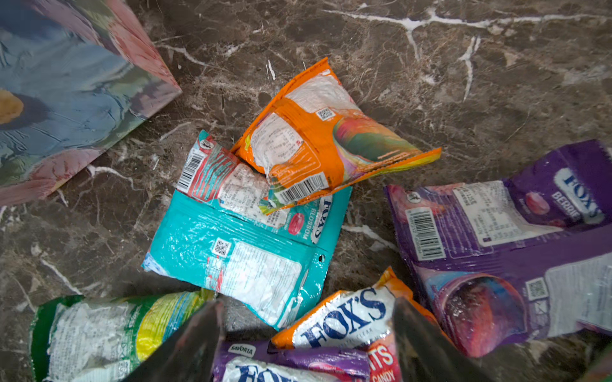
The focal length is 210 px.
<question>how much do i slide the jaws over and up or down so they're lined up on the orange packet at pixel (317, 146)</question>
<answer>0.3in to the right, 1.9in up</answer>
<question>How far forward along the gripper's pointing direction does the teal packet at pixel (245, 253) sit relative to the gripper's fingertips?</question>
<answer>2.9in</answer>
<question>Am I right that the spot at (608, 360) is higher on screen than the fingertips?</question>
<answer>no</answer>
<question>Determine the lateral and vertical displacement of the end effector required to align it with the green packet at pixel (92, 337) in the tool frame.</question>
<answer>6.9in to the left, 3.6in down</answer>
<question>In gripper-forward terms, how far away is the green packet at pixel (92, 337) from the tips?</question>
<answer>1.7in</answer>
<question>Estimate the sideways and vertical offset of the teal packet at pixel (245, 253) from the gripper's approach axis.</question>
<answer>2.0in to the left, 1.4in down</answer>
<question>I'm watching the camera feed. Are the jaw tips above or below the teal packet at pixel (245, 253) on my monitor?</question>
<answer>below</answer>
